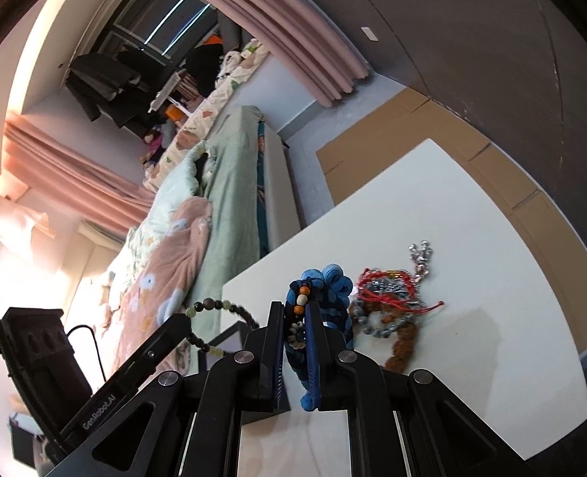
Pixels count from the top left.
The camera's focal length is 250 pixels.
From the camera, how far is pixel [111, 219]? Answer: around 74.3 inches
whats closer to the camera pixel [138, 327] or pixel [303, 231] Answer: pixel [303, 231]
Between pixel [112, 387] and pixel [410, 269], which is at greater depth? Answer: pixel [410, 269]
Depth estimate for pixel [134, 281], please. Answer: around 43.4 inches
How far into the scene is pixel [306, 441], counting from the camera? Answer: around 7.9 inches
